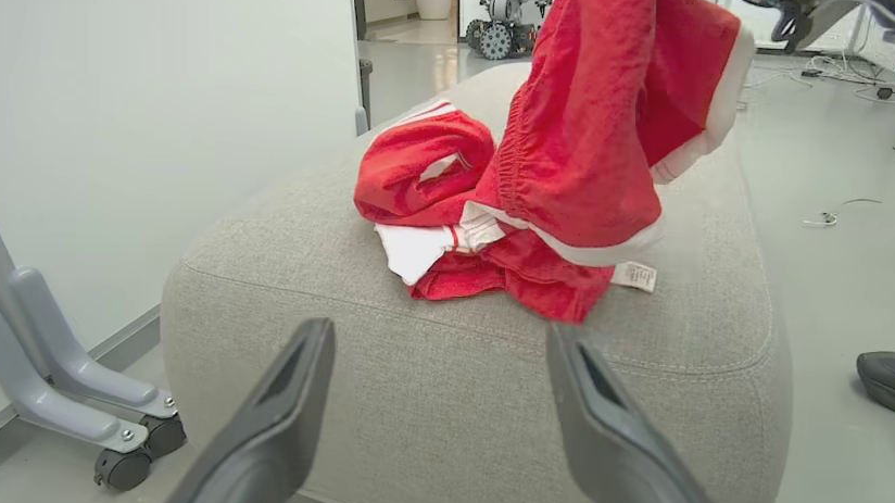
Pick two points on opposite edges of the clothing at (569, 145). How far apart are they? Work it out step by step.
Actual size ≈ 25.4 cm
Opposite edges: (412, 290), (720, 8)
Size in the image = √((720 - 412)² + (290 - 8)²) = 418 px
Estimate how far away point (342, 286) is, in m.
0.43
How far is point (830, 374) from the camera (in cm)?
82.0
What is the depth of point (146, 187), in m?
0.83
